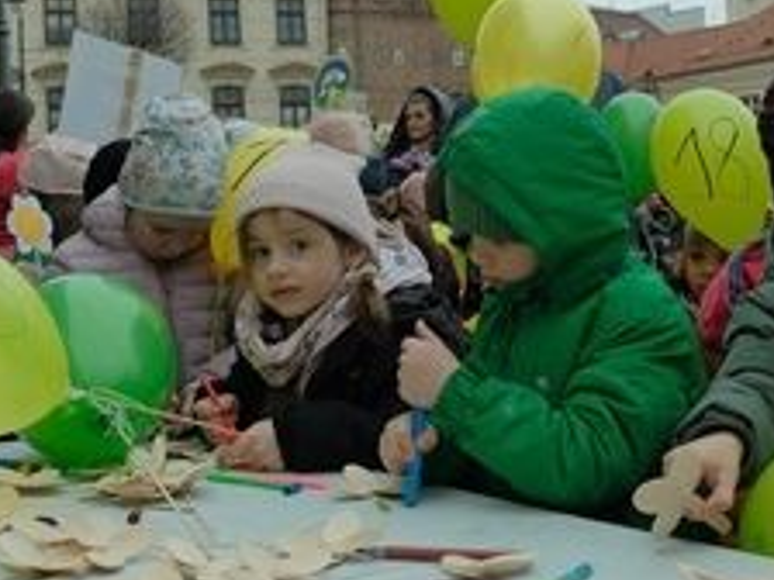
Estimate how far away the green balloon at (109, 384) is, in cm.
250.6
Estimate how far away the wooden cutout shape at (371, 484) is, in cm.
215.2
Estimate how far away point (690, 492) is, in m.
1.705
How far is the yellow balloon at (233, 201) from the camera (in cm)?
326.0
